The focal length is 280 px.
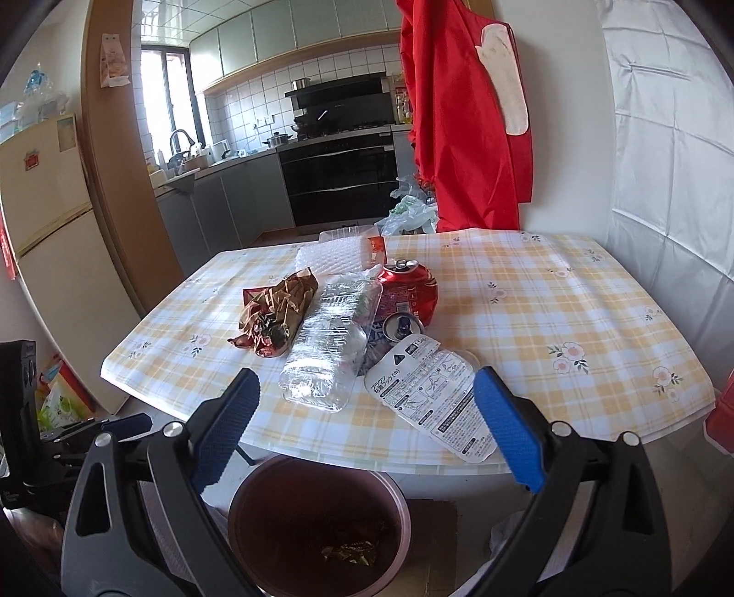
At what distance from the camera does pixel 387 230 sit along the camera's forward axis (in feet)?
4.483

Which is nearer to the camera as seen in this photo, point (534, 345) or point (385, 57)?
point (534, 345)

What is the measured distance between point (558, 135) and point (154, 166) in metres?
2.497

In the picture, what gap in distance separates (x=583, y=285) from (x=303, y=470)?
60.5 cm

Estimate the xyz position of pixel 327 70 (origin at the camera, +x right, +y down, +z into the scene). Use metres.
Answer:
(-0.367, -2.037, 1.957)

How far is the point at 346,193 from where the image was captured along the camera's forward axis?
6.845ft

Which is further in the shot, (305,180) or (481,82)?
(305,180)

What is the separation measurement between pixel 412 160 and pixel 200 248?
156.2 cm

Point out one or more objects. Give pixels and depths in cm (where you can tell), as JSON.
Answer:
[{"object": "dented red can", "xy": [408, 292], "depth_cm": 40.5}, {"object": "small crumpled scrap", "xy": [351, 554]}, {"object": "white printed packet", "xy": [436, 404], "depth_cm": 27.9}]

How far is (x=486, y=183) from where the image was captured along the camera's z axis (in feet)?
1.975

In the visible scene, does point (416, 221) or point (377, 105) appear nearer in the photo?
point (416, 221)

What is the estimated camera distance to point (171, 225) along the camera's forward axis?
130.5 cm

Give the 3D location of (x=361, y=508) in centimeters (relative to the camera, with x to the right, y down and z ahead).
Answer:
(-1.1, 40.4, 42.2)

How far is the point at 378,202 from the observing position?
208.6cm

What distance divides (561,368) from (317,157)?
209.5 centimetres

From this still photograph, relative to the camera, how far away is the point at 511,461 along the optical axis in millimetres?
73

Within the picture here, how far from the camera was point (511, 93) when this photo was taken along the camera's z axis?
44.2cm

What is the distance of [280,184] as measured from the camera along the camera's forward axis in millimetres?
2091
